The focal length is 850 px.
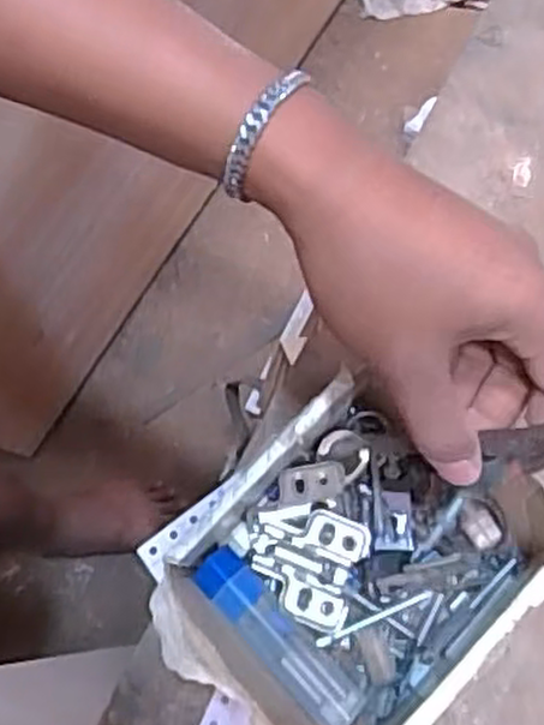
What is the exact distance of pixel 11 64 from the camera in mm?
290

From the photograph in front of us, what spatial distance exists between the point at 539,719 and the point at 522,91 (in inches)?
13.91

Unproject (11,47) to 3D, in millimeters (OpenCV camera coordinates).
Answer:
(-89, -108, 282)

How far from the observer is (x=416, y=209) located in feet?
0.949

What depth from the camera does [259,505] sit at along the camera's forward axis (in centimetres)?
43.7

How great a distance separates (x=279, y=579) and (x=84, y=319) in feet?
2.604

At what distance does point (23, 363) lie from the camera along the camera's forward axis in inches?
41.88

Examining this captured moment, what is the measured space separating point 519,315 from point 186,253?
110.7 cm

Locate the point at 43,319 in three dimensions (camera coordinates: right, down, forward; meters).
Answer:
(-0.278, -0.057, 1.051)

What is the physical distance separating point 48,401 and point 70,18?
97.3 centimetres

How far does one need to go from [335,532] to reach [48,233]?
588 millimetres

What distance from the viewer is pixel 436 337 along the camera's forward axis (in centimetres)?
30.2

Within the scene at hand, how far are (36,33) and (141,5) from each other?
0.037 metres

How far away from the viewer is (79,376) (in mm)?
1257

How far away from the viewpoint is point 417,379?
30.8cm

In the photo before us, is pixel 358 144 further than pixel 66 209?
No

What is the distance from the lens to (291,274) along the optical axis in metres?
1.348

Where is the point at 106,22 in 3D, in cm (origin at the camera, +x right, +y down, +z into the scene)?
(-5.5, -11.3, 27.0)

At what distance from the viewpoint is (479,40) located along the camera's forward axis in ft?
1.756
